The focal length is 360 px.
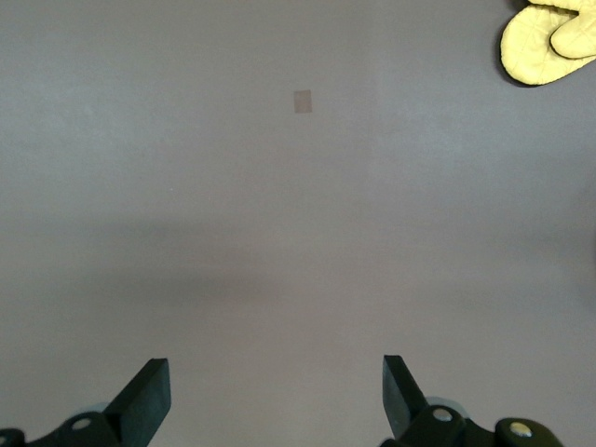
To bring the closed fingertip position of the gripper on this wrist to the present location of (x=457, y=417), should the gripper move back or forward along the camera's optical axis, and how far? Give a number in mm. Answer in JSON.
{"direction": "back", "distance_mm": 62}

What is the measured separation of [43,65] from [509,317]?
0.757m

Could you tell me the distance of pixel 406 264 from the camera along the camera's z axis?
527mm

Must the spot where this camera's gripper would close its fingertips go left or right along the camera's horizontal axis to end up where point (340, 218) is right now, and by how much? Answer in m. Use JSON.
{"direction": "right", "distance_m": 0.067}

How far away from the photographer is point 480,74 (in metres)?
0.485

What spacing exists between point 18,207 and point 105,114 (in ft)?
0.626

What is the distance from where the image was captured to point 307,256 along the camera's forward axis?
52.6 cm

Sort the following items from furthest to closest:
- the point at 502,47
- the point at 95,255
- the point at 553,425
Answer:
the point at 553,425 > the point at 95,255 > the point at 502,47

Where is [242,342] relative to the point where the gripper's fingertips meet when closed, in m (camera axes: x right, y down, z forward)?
(-0.079, 0.113, 0.385)

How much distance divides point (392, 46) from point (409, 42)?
23mm

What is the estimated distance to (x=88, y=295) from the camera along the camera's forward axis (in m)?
0.541

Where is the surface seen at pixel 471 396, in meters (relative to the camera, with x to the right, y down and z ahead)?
(0.267, 0.264, 0.560)

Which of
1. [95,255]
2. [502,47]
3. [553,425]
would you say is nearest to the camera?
[502,47]

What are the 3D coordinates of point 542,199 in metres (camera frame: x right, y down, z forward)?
(0.344, -0.040, 0.510)

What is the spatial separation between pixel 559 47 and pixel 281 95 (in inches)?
14.26

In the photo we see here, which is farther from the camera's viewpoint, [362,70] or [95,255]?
[95,255]

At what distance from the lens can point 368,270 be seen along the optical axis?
52.9 centimetres

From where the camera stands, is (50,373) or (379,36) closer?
(379,36)

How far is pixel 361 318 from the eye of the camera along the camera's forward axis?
541 mm

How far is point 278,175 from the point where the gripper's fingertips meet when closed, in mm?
370

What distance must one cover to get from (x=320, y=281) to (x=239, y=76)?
309 mm

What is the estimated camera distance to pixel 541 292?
20.93 inches

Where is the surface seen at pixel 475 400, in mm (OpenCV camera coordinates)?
(274, 272, 561)

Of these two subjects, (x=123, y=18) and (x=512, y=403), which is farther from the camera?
(x=512, y=403)

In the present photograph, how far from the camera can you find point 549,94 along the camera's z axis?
1.600 feet

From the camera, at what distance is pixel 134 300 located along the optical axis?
1.776ft

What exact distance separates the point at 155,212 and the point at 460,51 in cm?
47.7
